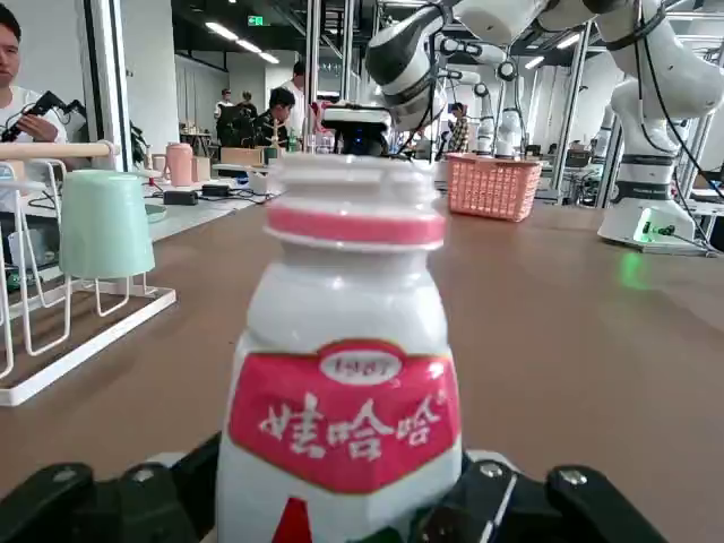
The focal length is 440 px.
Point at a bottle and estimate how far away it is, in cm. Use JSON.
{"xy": [341, 436], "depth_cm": 8.3}
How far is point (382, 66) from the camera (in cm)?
74.5
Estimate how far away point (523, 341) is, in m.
0.485
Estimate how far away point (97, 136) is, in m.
0.605
